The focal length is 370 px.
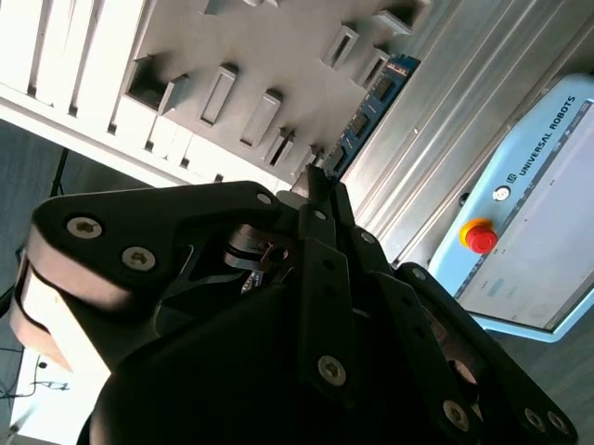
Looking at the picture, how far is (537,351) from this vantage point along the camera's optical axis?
71.30 inches

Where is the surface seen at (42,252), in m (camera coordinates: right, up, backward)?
(-0.049, -0.006, -0.071)

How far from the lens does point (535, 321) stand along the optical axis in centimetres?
46.6

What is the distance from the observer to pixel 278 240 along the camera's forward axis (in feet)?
0.374

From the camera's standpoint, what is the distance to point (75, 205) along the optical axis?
7.9cm

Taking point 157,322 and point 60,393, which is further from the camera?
point 60,393

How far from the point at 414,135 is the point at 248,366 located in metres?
0.359

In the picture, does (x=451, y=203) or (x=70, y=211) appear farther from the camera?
(x=451, y=203)

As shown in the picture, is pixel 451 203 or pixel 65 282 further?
pixel 451 203

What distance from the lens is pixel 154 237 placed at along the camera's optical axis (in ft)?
0.268

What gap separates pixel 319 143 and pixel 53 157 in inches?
49.69

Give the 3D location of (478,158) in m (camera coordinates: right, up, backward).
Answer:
(0.196, 0.065, -0.393)

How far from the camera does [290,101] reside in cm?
35.8

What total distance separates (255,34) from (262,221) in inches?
10.84

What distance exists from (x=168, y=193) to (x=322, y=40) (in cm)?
28.7

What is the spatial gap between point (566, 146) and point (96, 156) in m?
0.476

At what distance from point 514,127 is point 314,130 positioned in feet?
0.625

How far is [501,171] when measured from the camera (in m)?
0.358

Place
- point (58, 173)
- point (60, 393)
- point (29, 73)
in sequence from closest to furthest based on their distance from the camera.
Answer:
point (29, 73) → point (58, 173) → point (60, 393)

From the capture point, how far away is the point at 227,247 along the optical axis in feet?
0.367

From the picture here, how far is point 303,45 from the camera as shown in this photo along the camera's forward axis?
0.333 m

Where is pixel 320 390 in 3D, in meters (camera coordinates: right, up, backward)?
(0.004, -0.029, -0.062)

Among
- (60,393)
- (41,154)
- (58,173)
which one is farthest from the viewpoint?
(60,393)
